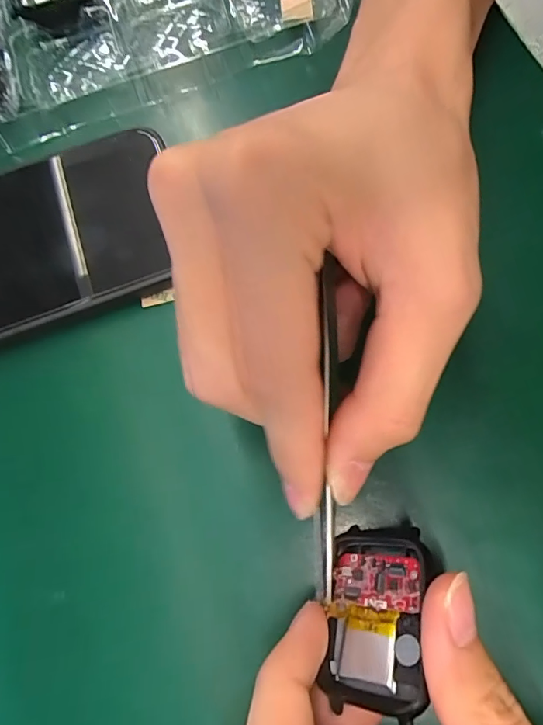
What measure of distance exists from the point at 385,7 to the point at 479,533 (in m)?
0.191

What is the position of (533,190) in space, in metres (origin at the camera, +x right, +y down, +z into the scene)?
(0.111, -0.073, 0.180)

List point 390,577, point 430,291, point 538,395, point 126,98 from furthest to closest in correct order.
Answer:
point 126,98, point 538,395, point 390,577, point 430,291

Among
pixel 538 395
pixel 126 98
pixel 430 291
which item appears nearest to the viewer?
pixel 430 291

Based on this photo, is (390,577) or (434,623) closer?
(434,623)

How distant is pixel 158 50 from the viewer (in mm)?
225

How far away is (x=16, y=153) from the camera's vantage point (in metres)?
0.227

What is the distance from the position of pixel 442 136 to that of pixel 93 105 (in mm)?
174

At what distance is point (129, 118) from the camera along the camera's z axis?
8.91 inches

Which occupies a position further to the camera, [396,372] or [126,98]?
[126,98]

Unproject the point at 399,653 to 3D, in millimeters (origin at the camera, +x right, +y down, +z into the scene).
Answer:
(36, 79, 123)

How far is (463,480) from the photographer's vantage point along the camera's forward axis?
0.504 ft

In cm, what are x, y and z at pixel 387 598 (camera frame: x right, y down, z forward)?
(3.5, 6.9, 13.4)

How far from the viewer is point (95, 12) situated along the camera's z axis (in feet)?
0.776

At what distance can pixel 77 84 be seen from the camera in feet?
0.751

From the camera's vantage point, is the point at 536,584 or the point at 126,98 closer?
the point at 536,584

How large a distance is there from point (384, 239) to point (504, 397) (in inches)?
3.44

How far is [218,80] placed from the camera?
221mm

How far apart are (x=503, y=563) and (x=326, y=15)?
0.254 m

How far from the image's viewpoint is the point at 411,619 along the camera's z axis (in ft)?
0.416

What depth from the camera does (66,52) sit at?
0.767ft

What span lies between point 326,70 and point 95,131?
0.391 ft

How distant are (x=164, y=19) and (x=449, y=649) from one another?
0.288 metres
